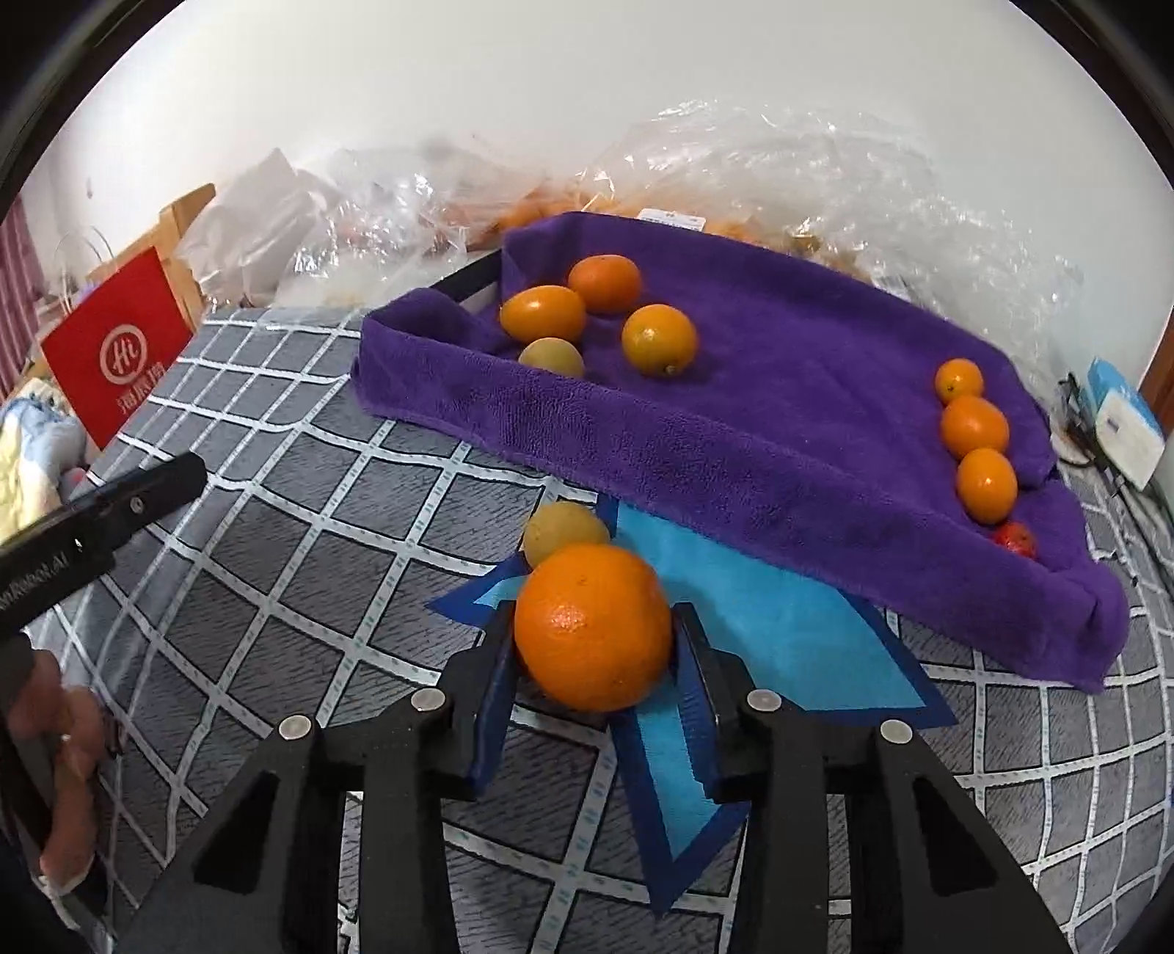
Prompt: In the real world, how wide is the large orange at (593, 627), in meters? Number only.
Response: 0.037

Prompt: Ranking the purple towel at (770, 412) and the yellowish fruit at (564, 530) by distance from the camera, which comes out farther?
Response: purple towel

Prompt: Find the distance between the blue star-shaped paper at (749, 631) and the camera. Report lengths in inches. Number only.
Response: 5.0

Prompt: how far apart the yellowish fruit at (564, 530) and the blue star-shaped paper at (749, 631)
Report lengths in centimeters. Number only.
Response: 6.3

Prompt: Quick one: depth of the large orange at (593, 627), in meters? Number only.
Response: 0.092

